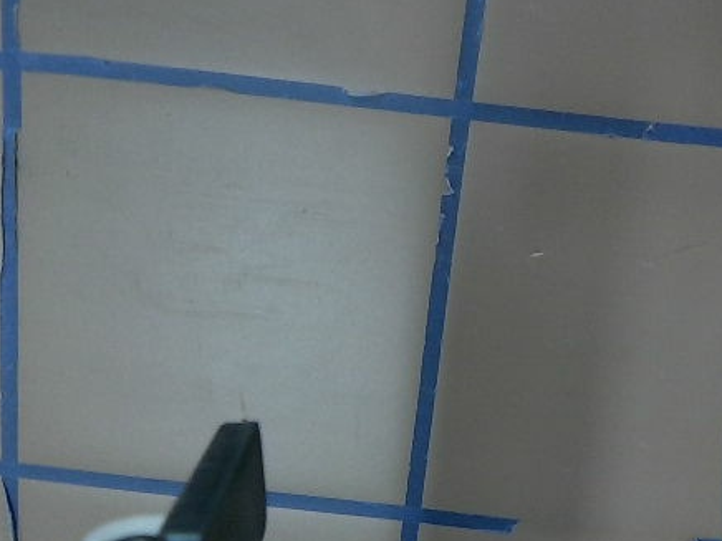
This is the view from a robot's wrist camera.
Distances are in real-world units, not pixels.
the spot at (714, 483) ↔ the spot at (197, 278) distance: 31.4 cm.
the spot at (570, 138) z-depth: 39.5 cm.
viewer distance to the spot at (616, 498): 43.9 cm.
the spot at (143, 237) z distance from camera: 43.1 cm.
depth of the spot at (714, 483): 43.0 cm.
